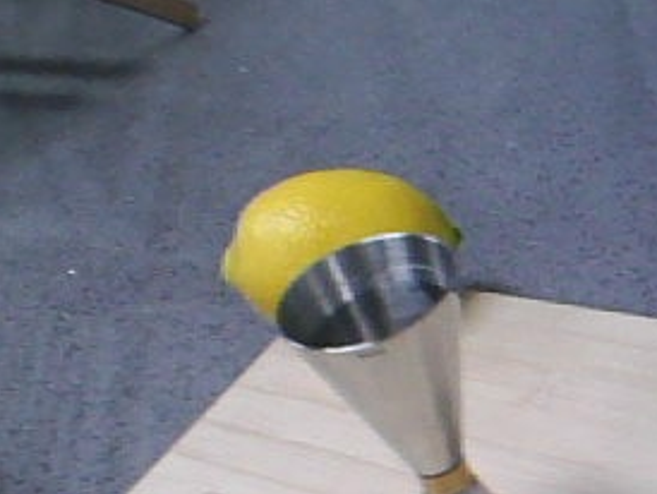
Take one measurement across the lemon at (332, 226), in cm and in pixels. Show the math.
True span: about 8.3 cm
Endpoints: (220, 271), (421, 192)
Span in pixels = sqrt((421 - 220)^2 + (271 - 192)^2) = 216 px
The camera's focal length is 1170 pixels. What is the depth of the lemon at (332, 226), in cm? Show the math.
Distance from the camera = focal length * true span / span in pixels = 1170 * 8.3 / 216 = 45.0 cm
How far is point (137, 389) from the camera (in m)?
0.523
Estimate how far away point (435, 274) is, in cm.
29.0
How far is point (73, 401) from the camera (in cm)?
53.0
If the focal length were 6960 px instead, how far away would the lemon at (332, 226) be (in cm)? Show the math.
Distance from the camera = focal length * true span / span in pixels = 6960 * 8.3 / 216 = 267.4 cm
